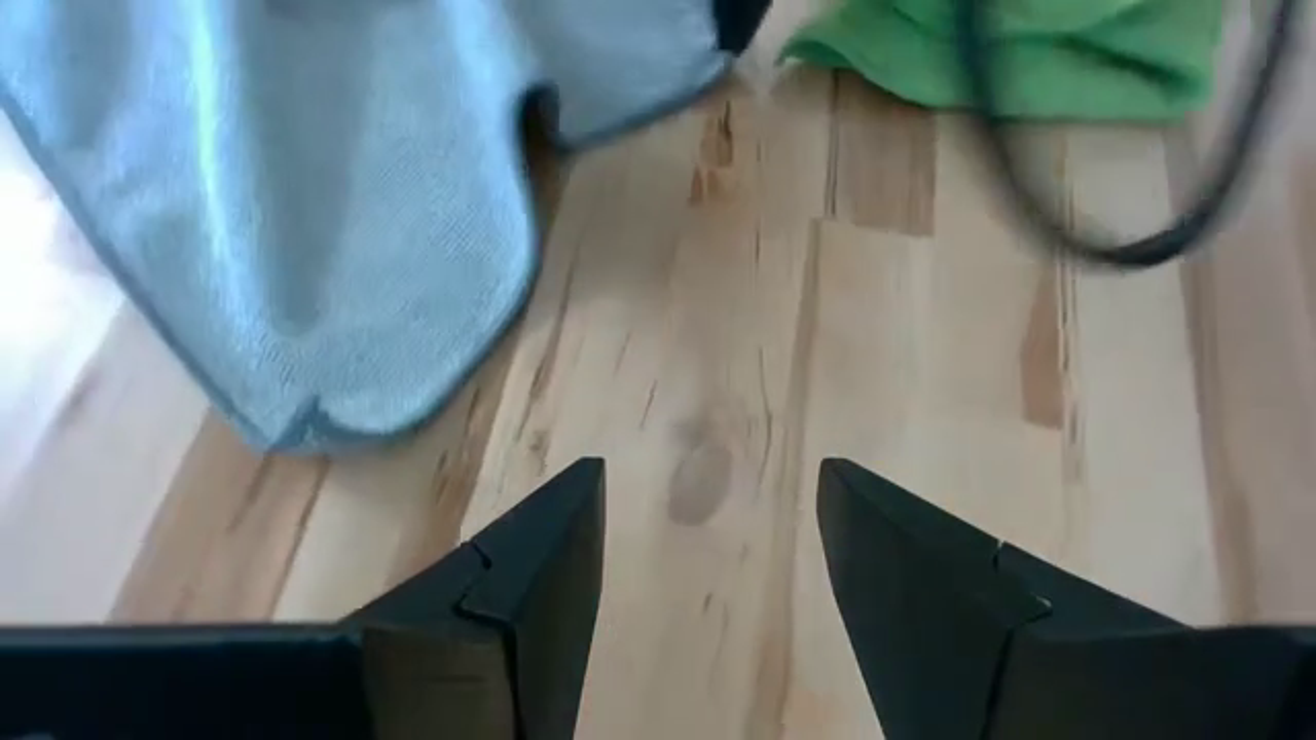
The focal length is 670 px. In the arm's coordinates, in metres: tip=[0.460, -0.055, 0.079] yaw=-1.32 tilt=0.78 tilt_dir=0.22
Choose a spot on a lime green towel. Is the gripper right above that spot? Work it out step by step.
Lime green towel: pixel (1103, 60)
Spot straight below the gripper: (690, 571)
Error right in the image ~ 0.160 m
Error up in the image ~ 0.186 m
Image right, in the arm's axes = (cos(yaw), sin(yaw)) = (cos(-1.32), sin(-1.32)) = (0.248, -0.969)
Image up, in the arm's axes = (-sin(yaw), cos(yaw)) = (0.969, 0.248)
Move = error right * image right + error up * image up = 0.160 * (0.248, -0.969) + 0.186 * (0.969, 0.248) = (0.220, -0.109) m
New position = tip + move = (0.460, -0.055) + (0.220, -0.109) = (0.680, -0.164) m
Distance to move = sqrt(0.220**2 + (-0.109)**2) = 0.246 m
Lined up (within 0.02 m)? 0.246 >= 0.02, so no
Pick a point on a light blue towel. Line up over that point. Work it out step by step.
Light blue towel: pixel (235, 155)
Spot straight below the gripper: (690, 571)
Error right in the image ~ -0.149 m
Error up in the image ~ 0.128 m
Image right, in the arm's axes = (cos(yaw), sin(yaw)) = (cos(-1.32), sin(-1.32)) = (0.248, -0.969)
Image up, in the arm's axes = (-sin(yaw), cos(yaw)) = (0.969, 0.248)
Move = error right * image right + error up * image up = -0.149 * (0.248, -0.969) + 0.128 * (0.969, 0.248) = (0.087, 0.176) m
New position = tip + move = (0.460, -0.055) + (0.087, 0.176) = (0.547, 0.121) m
Distance to move = sqrt(0.087**2 + 0.176**2) = 0.196 m
Lined up to begin with (within 0.02 m)? 0.196 >= 0.02, so no
